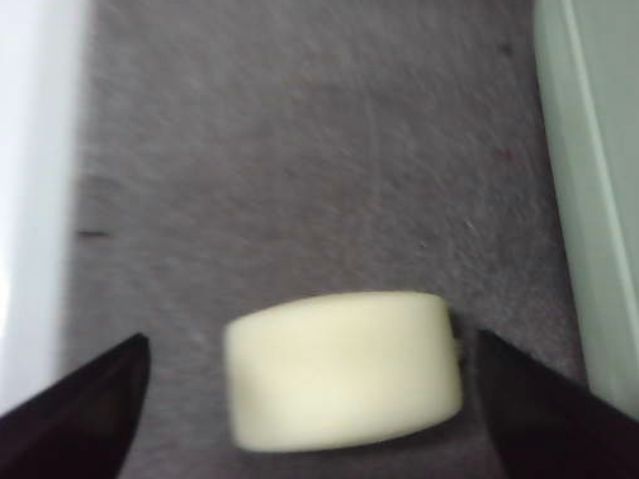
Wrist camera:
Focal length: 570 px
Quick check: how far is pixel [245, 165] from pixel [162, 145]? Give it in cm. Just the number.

2.9

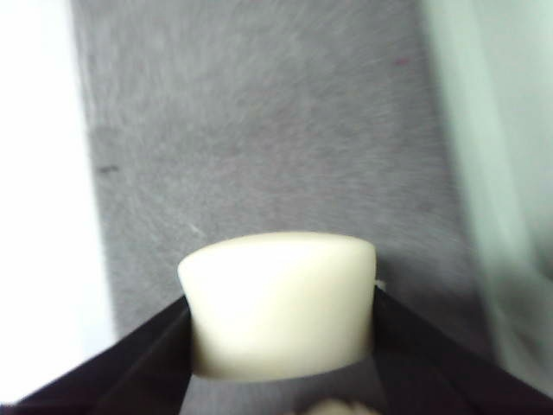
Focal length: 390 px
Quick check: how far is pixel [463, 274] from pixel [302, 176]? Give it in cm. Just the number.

8.0

